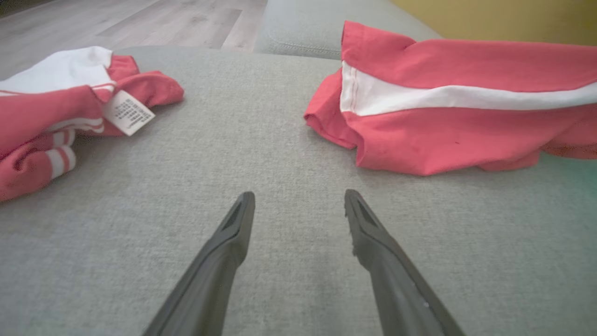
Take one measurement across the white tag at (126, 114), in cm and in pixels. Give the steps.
Actual span ≈ 2.5 cm
Edge pixels: (116, 126), (138, 101)
Span in the image = √((138 - 116)² + (126 - 101)²) = 33 px
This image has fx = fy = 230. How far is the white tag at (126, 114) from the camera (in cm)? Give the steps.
Depth = focal length × actual span / span in the image = 230 × 2.5 / 33 = 17.4 cm
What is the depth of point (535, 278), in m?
0.134
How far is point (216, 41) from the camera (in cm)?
133.4
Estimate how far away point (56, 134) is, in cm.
13.8
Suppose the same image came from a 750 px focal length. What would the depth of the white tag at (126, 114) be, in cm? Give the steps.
Depth = focal length × actual span / span in the image = 750 × 2.5 / 33 = 56.8 cm
